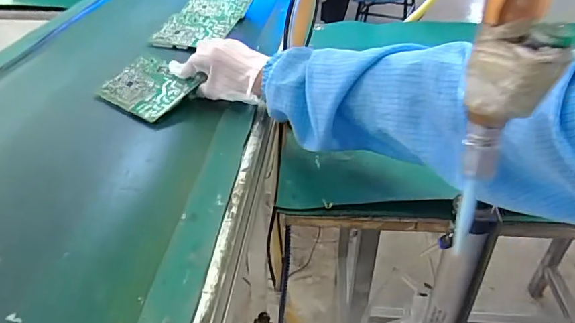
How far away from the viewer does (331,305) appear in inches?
46.23

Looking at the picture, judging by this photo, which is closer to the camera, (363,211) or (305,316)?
(363,211)

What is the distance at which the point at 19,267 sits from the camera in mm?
357

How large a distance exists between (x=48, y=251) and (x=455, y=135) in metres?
0.38

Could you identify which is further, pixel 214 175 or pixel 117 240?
pixel 214 175

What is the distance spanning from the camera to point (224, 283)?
0.34 m

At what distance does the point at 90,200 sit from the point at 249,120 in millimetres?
204

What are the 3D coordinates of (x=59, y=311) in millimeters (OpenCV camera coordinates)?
(-176, 115, 325)

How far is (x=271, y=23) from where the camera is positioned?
825 millimetres

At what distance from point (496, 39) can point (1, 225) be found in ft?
1.39

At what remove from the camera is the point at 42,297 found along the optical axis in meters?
0.33

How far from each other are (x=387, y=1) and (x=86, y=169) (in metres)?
2.48

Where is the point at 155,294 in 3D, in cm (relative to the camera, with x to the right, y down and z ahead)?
(-10.0, 10.1, 32.2)

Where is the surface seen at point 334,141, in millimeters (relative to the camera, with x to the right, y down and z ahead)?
(53, -23, 481)

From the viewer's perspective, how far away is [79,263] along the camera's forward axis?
358 mm

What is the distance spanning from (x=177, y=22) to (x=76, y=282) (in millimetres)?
549

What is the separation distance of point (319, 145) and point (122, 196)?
21.6 cm

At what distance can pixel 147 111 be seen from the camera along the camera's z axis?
0.53 m

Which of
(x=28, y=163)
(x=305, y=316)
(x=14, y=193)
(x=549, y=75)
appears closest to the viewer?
(x=549, y=75)

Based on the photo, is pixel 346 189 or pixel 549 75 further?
pixel 346 189

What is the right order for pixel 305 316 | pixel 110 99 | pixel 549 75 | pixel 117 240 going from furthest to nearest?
pixel 305 316 → pixel 110 99 → pixel 117 240 → pixel 549 75

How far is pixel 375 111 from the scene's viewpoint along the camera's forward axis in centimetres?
41.7

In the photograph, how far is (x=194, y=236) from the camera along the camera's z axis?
1.215ft
